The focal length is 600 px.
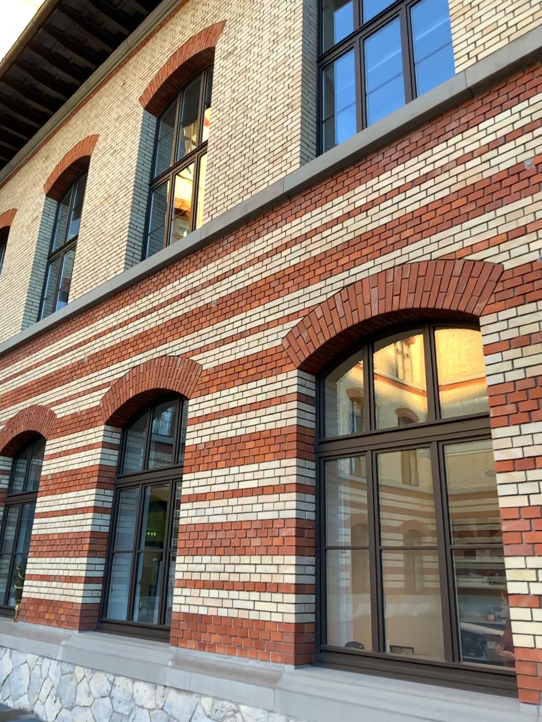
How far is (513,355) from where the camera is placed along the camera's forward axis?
3812mm

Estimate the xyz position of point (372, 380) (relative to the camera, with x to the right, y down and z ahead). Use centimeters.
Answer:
(84, 23, 492)

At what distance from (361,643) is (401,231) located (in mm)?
3151

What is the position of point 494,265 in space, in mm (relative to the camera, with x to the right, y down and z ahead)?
(1546, -609, 4129)

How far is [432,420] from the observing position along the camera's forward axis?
441cm

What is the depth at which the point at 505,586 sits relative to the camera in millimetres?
3516

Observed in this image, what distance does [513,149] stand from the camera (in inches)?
168

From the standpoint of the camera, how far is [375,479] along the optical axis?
4.73 metres

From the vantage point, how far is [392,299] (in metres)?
4.72

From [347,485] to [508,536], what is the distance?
1526 mm

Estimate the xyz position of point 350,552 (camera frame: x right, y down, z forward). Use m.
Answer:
(0.63, 1.56, 4.67)

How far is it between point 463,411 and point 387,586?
142cm

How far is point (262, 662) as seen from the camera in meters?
4.53

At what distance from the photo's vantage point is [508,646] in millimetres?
3461

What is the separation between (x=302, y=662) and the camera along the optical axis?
4434 millimetres
